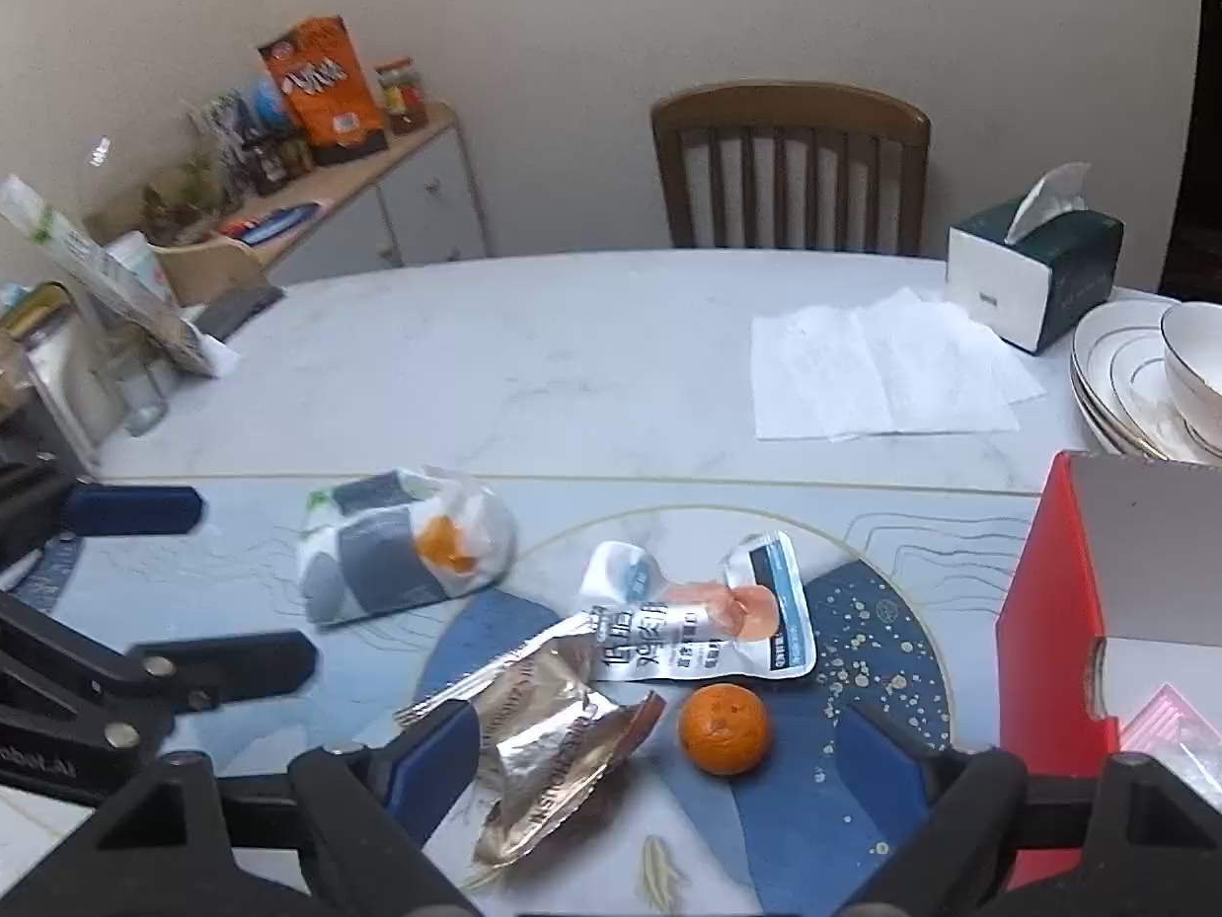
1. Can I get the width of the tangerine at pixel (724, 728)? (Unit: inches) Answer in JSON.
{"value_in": 1.4}
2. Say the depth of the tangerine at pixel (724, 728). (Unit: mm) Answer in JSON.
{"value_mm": 275}
